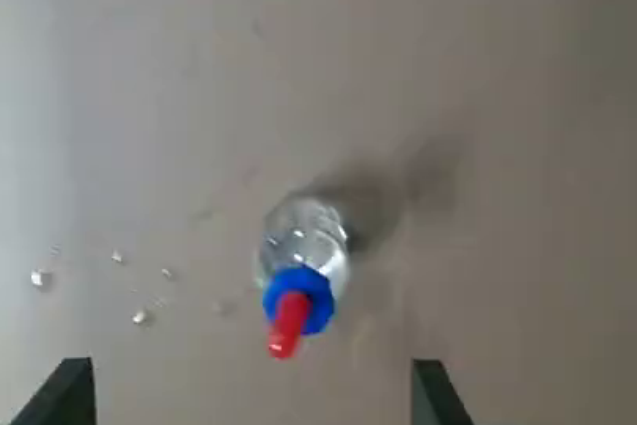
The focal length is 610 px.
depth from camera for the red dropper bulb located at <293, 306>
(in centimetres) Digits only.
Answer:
29.2
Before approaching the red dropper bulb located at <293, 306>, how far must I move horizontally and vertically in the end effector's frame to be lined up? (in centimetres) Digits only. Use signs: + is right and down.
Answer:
(+1.0, +3.2)
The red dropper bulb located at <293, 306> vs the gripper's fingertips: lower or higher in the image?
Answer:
higher
